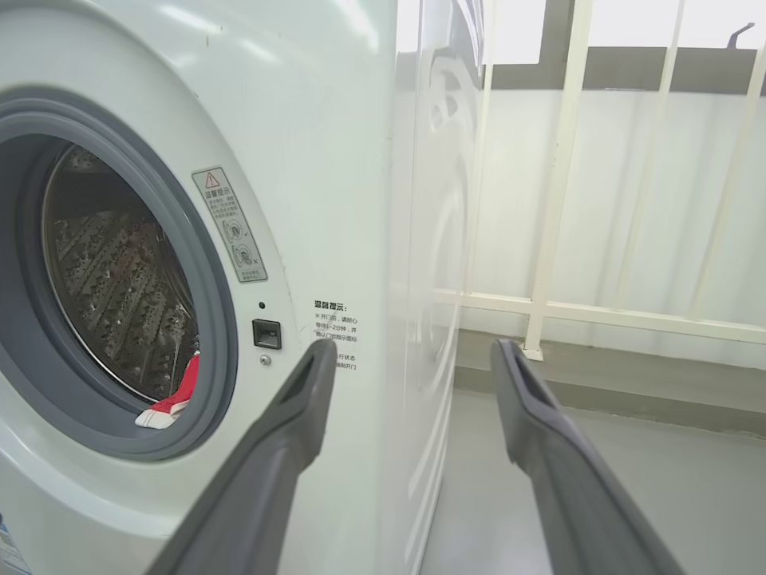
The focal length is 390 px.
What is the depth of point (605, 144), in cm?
100.6
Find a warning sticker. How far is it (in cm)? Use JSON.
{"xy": [211, 180], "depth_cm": 26.7}
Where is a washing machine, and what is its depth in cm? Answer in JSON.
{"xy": [183, 162], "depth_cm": 26.8}
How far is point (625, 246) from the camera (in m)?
1.063
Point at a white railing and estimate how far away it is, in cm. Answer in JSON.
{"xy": [686, 324], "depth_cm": 102.5}
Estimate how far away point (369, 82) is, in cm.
20.5
